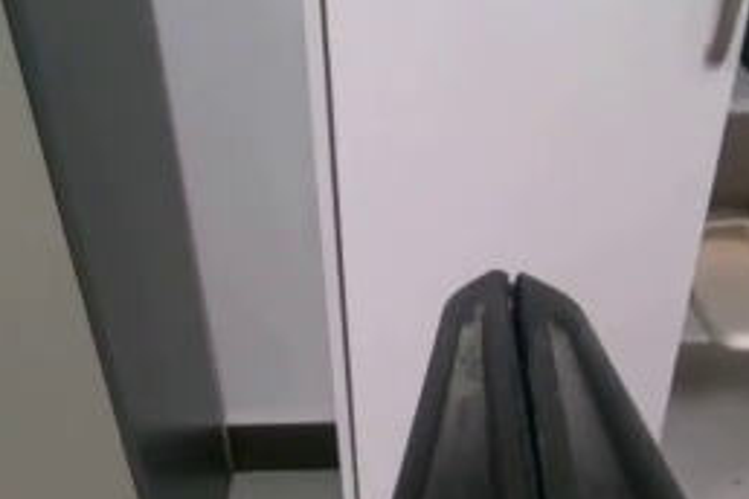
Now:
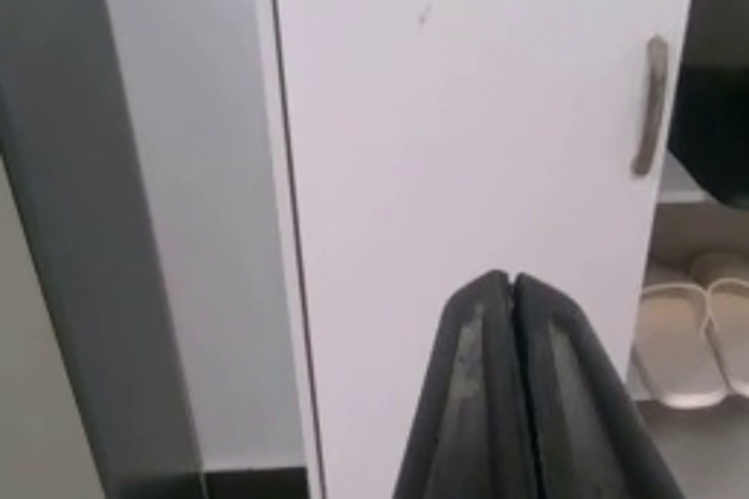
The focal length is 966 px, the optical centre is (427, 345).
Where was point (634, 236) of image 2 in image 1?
[703, 140]
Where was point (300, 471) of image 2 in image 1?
[329, 426]
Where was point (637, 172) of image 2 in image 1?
[711, 61]
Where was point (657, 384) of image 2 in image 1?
[717, 325]
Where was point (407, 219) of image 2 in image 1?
[453, 111]
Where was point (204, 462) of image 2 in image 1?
[227, 415]
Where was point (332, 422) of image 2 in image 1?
[363, 348]
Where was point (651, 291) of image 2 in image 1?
[712, 226]
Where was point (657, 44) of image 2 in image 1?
out of view
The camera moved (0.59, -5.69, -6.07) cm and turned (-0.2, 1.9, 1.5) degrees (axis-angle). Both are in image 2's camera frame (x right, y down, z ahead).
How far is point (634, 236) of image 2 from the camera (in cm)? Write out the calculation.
Same point in image 1: (703, 140)
Lens distortion: small
Without the rotation = (703, 140) rotated by (0.2, -1.9, -1.5) degrees = (663, 132)
Shift in y = 132 - 236 = -104 px
Pixels from centre = 132 - 345 = -213 px
Depth = (focal length * move down - pixels from centre * move ahead) / shift = (966 * (-5.69) - (-213) * (-6.07)) / (-104) = (-5496.54 - 1292.91) / (-104) = -6789.45 / (-104) = 65.3 cm
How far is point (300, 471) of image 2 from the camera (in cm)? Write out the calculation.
Same point in image 1: (329, 426)
Lens distortion: small
Without the rotation = (329, 426) rotated by (0.2, -1.9, -1.5) degrees = (299, 426)
Shift in y = 426 - 471 = -45 px
Pixels from centre = 426 - 345 = 81 px
Depth = (focal length * move down - pixels from centre * move ahead) / shift = (966 * (-5.69) - 81 * (-6.07)) / (-45) = (-5496.54 - (-491.67)) / (-45) = -5004.87 / (-45) = 111.2 cm
